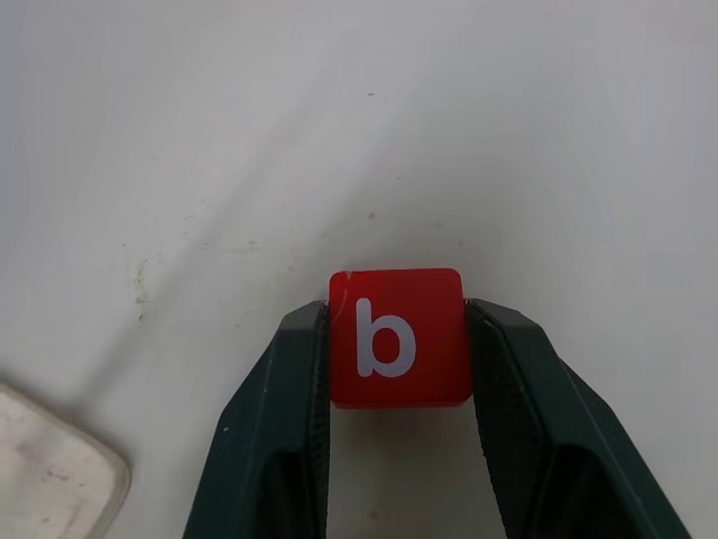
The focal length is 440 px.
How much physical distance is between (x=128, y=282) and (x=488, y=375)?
0.092 metres

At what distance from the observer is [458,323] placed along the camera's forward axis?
92mm

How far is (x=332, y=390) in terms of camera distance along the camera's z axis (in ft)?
0.299

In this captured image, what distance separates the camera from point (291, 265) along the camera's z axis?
118 mm

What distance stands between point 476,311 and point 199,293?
0.070 m

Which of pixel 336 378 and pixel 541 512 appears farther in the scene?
pixel 336 378

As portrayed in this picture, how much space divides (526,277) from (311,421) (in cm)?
7.5

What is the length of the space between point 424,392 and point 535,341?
0.027 meters

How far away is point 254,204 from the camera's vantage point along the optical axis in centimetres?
12.4

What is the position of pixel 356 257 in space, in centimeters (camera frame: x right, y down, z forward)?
(0.1, -0.3, 11.7)

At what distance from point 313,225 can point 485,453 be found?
0.070 meters

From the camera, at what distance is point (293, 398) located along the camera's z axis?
2.56 inches

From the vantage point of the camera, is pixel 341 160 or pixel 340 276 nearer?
pixel 340 276

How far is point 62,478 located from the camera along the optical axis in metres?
0.094

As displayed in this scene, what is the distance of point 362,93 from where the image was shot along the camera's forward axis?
0.445ft

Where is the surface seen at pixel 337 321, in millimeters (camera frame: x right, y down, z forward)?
(-3, 11, 93)

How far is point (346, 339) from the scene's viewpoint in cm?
9.2

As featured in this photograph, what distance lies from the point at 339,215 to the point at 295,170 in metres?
0.019

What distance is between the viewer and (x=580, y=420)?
2.43 inches

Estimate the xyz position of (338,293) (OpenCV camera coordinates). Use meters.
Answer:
(-0.003, 0.005, 0.095)

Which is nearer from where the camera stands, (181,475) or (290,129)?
(181,475)

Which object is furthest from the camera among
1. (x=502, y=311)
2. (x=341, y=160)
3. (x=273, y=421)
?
(x=341, y=160)

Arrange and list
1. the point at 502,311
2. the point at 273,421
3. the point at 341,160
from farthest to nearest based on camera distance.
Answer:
the point at 341,160 → the point at 502,311 → the point at 273,421
